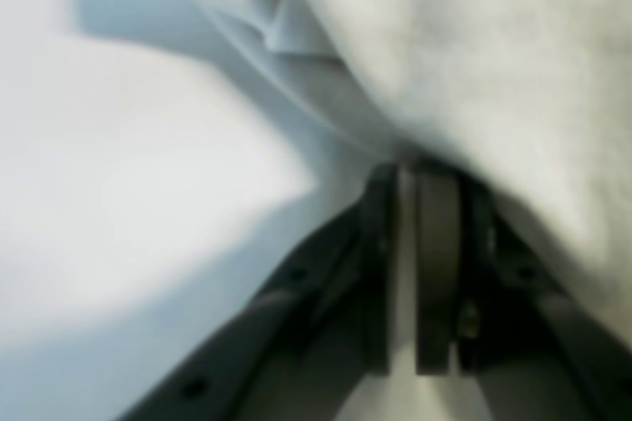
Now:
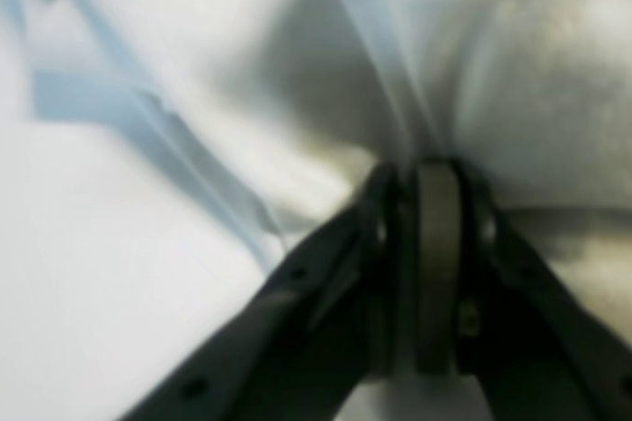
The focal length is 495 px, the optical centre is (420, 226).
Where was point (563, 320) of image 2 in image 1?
on the gripper
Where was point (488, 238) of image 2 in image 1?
on the gripper
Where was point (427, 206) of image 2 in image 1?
on the gripper
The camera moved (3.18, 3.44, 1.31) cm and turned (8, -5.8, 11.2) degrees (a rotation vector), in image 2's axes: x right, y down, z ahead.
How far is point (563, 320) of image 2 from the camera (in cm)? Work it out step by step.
In image 1: it moves with the camera, so can't triangulate
Estimated depth ≈ 7.3 cm
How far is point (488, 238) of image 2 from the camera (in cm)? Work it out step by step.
In image 1: it moves with the camera, so can't triangulate
Estimated depth ≈ 9.2 cm
